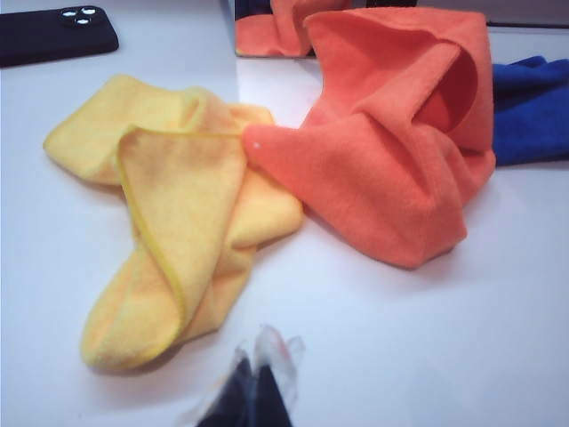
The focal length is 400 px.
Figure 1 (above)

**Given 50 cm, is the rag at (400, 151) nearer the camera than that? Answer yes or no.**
yes

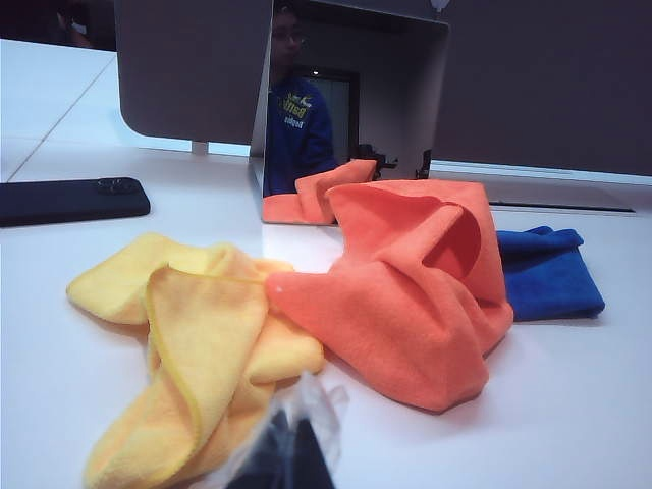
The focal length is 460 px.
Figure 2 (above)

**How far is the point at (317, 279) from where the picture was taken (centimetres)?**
About 34.4 cm from the camera.

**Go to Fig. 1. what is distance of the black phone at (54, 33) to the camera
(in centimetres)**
The camera is 39.7 cm from the black phone at (54, 33).

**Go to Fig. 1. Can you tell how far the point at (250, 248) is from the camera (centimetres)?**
It's 26.3 cm away.

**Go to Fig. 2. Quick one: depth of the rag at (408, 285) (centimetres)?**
Depth: 32.3 cm.

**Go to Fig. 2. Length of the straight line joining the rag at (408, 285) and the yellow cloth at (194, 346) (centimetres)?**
Best guess: 14.6 cm.

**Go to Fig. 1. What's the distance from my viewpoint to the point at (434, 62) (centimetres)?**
The point at (434, 62) sits about 28.5 cm away.

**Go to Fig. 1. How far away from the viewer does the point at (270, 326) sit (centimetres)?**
It's about 24.3 cm away.

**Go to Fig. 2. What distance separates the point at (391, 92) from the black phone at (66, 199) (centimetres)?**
36.5 cm or so.

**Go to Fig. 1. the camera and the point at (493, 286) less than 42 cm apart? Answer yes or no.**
yes

